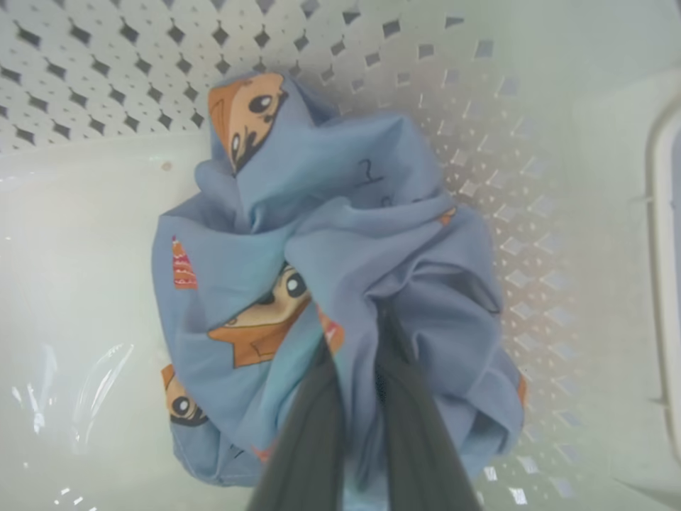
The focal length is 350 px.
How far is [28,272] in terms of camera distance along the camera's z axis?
0.482ft

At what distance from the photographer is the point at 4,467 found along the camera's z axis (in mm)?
149

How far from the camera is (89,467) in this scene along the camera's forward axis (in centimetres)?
15.9

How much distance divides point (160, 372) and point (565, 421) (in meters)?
0.23

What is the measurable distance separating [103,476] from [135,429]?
0.02 meters

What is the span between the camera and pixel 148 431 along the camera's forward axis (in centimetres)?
16.5

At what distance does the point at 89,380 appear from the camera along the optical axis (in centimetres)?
15.8

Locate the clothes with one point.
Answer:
[347,212]

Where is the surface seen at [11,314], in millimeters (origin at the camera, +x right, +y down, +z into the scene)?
(-132, 23, 147)

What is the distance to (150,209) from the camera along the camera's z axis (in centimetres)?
15.7

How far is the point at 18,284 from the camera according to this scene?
0.481 feet

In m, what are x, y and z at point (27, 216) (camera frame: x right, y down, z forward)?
(-0.121, -0.015, 0.142)

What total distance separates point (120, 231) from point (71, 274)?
26 millimetres

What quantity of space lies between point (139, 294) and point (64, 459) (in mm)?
77

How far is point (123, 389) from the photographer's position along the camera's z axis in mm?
162
